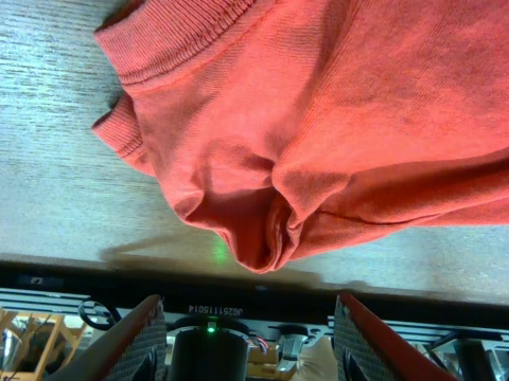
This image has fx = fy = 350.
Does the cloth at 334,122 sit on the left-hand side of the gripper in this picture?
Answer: no
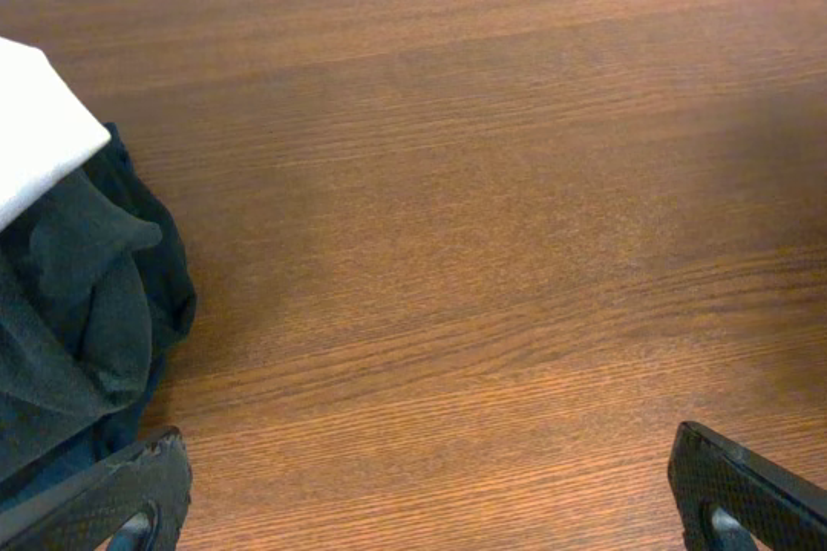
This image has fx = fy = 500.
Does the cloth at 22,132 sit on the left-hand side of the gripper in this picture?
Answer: yes
